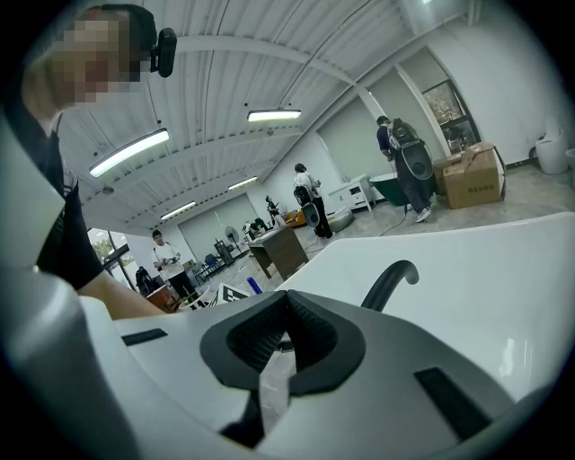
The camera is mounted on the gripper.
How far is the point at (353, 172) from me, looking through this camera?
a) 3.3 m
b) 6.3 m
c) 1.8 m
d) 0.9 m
a) 3.3 m

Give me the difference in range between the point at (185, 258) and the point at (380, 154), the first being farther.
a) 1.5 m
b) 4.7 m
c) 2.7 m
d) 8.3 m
a) 1.5 m

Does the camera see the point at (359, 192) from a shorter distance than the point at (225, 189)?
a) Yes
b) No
a) Yes

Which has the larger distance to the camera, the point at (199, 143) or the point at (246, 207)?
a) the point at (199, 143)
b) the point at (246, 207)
b) the point at (246, 207)

